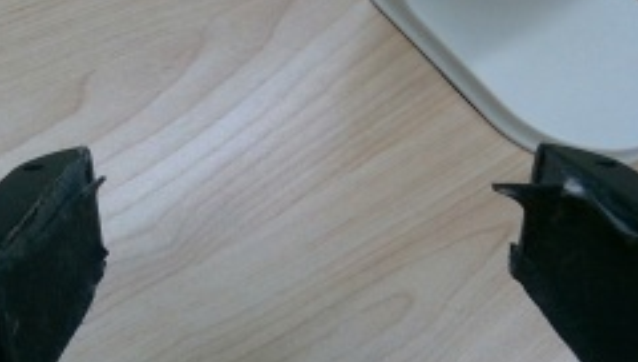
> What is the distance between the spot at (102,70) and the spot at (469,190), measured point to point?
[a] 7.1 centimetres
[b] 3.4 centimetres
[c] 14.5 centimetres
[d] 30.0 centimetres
[c]
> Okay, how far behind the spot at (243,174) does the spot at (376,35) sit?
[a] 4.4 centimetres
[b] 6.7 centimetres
[a]
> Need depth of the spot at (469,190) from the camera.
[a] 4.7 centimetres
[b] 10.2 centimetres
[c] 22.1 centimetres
[c]
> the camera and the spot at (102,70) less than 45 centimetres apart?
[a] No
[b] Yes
[b]
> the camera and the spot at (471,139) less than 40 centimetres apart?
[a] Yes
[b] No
[a]
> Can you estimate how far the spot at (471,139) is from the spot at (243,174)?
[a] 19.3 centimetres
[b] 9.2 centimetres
[b]
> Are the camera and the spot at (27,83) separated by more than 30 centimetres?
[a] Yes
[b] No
[b]
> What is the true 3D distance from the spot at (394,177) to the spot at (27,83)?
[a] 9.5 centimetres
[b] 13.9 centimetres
[b]
